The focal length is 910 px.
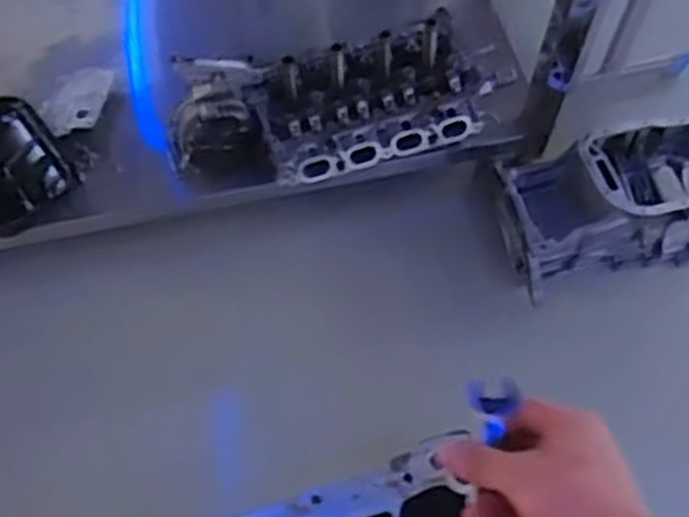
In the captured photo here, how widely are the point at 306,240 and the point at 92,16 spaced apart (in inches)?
25.31

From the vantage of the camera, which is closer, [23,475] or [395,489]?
[395,489]

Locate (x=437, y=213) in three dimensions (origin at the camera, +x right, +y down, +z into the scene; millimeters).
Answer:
(188, -91, 1830)

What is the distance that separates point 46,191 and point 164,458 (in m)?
0.719

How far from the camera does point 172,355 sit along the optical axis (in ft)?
6.464

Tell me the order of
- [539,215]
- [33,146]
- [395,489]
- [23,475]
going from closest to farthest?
[395,489], [33,146], [539,215], [23,475]

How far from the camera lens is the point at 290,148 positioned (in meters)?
1.514

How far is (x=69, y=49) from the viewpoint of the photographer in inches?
64.87

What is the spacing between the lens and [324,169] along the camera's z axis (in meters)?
1.548

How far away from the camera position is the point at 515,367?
188.5 centimetres

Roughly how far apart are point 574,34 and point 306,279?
0.738 meters

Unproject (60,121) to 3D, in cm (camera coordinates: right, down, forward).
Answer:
(-49.1, -23.6, 157.9)

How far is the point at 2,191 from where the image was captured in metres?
1.578

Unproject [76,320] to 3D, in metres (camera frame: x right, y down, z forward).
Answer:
(-0.557, 0.129, 1.884)

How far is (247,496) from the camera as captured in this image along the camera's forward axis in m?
2.014

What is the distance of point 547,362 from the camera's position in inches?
74.60

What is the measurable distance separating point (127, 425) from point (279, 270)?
472 mm

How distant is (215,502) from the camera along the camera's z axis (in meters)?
1.996

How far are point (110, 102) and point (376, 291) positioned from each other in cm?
66.8

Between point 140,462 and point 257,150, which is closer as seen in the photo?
point 257,150

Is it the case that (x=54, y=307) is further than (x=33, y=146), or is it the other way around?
(x=54, y=307)

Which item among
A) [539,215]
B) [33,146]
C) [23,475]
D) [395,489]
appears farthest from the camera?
[23,475]

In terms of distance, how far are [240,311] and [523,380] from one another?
62.4 cm
